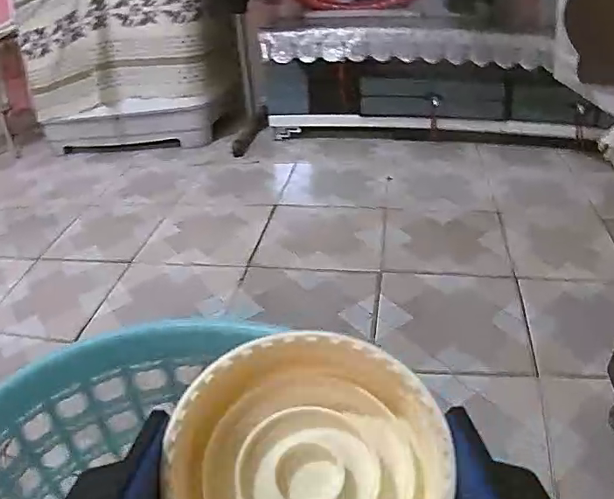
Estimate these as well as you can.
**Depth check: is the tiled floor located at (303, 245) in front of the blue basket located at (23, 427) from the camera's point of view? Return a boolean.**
False

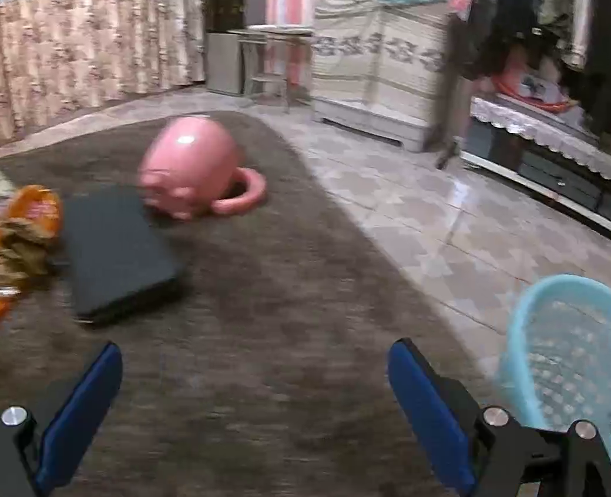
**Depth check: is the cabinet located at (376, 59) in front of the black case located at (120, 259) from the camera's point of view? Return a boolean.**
False

